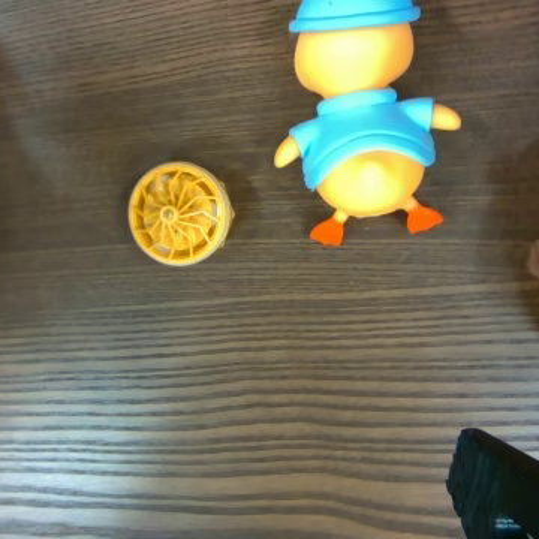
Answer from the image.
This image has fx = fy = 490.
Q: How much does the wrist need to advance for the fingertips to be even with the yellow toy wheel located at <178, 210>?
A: 15.8 centimeters
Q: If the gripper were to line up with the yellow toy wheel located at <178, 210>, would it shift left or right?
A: Left
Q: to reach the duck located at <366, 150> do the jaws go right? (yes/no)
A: Yes
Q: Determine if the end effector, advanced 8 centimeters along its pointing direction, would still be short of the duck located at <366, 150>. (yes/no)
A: Yes
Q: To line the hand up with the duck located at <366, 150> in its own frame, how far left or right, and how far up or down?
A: 5.7 centimeters to the right and 3.3 centimeters up
